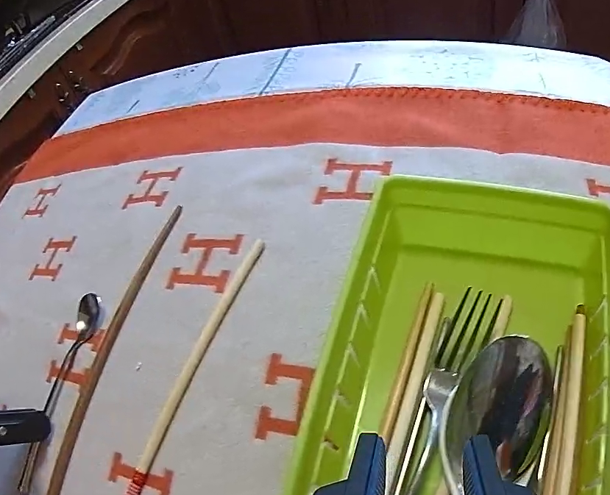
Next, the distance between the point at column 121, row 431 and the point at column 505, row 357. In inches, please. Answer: 8.1
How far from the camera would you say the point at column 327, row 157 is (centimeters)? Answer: 31.8
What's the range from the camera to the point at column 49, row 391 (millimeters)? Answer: 265
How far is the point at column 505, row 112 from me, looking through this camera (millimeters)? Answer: 307
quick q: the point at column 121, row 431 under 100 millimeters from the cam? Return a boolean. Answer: False
